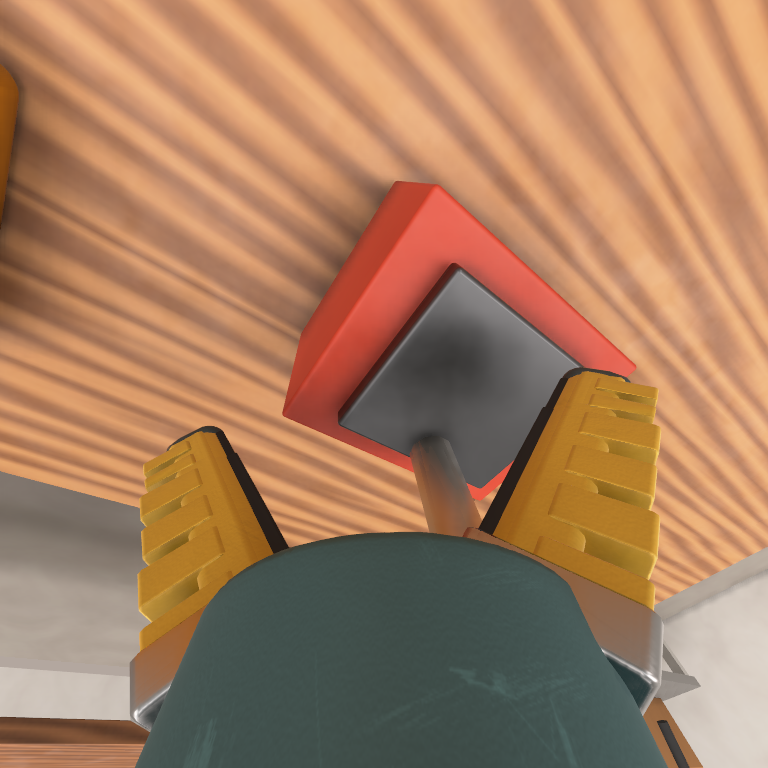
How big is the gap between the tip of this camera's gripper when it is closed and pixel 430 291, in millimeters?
54

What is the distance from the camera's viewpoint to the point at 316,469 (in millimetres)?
291

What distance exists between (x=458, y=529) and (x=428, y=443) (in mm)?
42

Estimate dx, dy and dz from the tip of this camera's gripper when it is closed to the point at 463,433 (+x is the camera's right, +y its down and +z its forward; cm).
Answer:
(3.5, 0.5, 3.4)

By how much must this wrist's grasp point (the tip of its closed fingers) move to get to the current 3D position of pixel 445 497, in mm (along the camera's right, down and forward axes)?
(20, 24, 2)

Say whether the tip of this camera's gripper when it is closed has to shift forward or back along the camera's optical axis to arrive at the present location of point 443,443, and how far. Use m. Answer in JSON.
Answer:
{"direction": "forward", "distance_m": 0.027}

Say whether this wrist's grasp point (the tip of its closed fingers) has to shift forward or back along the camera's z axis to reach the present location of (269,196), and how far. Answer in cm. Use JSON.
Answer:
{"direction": "forward", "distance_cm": 6.0}

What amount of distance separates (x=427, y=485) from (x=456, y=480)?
0.037 feet

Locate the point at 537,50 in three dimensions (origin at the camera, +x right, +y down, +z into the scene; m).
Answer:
(0.074, -0.161, 0.157)

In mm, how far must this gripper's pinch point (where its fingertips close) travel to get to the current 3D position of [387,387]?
22

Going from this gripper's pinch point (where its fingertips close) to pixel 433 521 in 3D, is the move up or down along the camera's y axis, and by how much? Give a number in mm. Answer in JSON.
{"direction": "down", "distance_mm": 31}

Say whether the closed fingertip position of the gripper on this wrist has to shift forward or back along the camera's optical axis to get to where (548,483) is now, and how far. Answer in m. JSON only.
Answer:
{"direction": "back", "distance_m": 0.051}

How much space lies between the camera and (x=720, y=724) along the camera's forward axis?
2317mm

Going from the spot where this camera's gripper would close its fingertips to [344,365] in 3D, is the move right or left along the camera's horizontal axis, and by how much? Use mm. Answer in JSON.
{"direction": "left", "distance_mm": 19}

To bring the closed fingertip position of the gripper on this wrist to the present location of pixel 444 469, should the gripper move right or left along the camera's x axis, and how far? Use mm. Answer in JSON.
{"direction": "right", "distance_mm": 22}

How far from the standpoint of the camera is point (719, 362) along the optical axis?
27.9 cm

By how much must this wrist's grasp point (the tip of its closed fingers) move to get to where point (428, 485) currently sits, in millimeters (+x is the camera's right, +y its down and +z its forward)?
(15, 22, 10)

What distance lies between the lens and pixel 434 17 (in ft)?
0.483

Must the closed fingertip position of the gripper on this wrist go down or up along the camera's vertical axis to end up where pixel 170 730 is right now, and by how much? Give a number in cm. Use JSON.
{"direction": "down", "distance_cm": 1.9}
